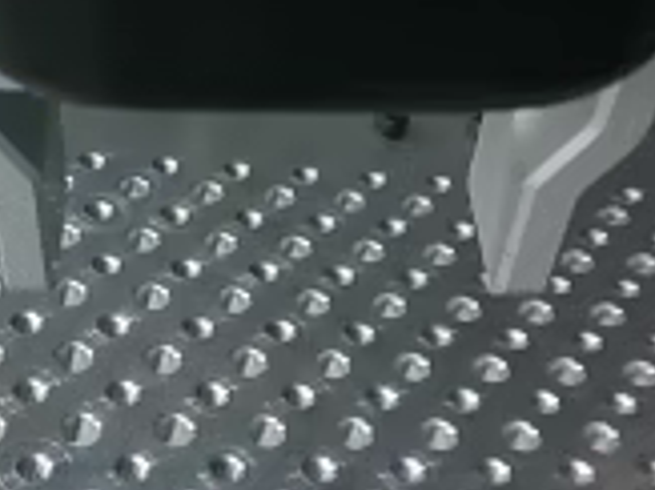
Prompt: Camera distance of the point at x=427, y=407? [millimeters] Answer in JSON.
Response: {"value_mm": 285}

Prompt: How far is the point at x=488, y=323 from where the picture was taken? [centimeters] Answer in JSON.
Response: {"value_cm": 31.3}

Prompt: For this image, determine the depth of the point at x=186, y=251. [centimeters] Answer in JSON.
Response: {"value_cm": 30.3}

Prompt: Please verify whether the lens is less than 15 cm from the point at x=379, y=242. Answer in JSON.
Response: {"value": false}

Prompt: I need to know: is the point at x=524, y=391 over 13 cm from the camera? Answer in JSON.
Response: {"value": true}

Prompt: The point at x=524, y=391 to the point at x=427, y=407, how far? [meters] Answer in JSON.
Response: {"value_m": 0.027}

